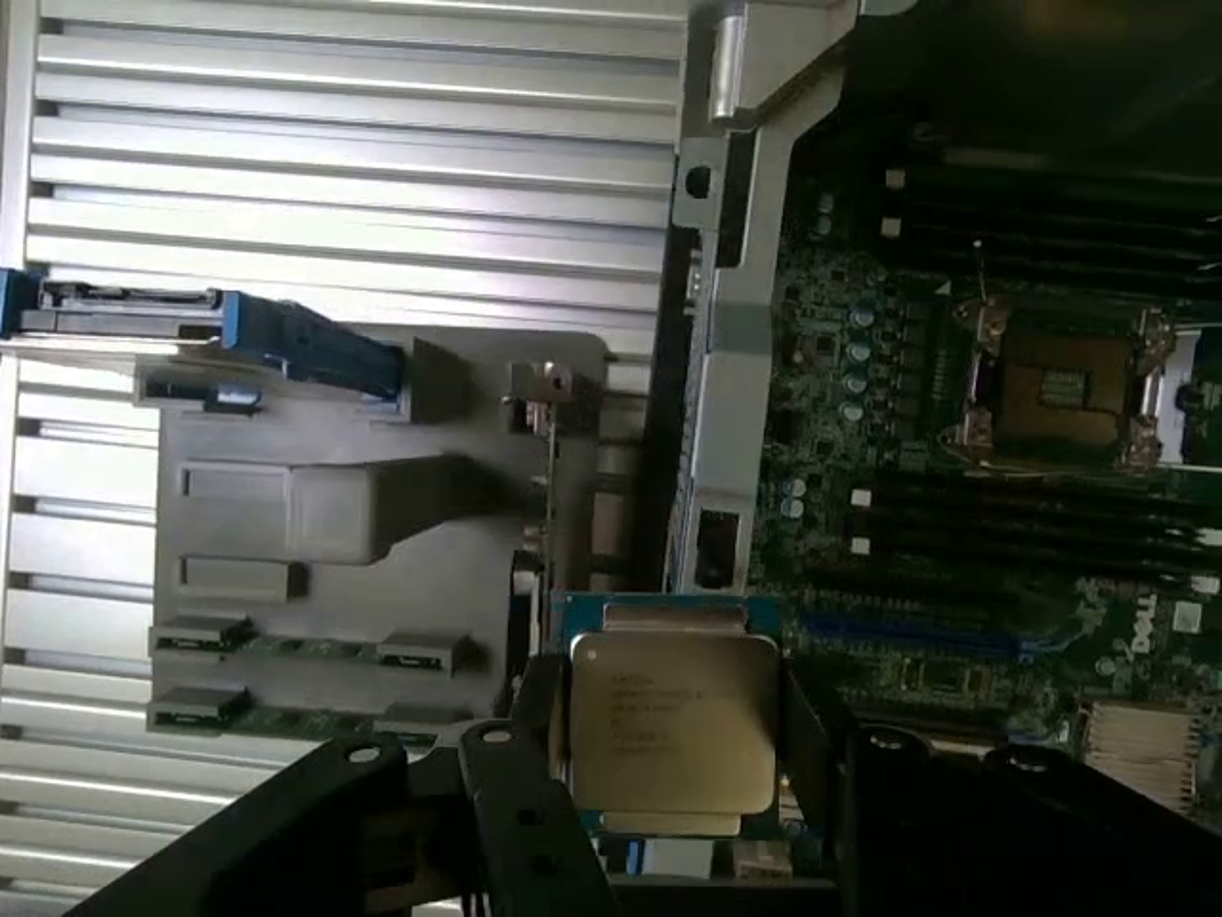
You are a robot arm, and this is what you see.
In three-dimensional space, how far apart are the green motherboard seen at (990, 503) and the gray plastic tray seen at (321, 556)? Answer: 27.7 centimetres
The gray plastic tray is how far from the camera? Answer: 22.4 centimetres
